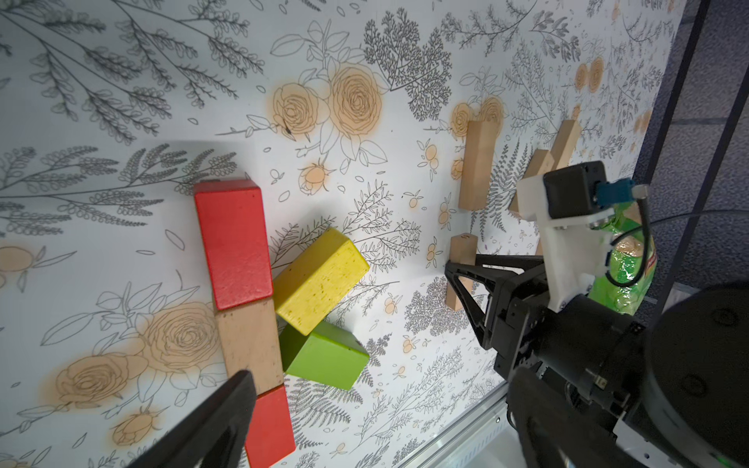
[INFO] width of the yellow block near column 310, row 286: 39mm
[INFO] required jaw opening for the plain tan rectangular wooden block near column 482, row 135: 27mm
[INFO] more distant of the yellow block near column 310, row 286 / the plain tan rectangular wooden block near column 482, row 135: the plain tan rectangular wooden block
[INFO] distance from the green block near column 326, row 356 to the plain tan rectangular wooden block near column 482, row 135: 210mm
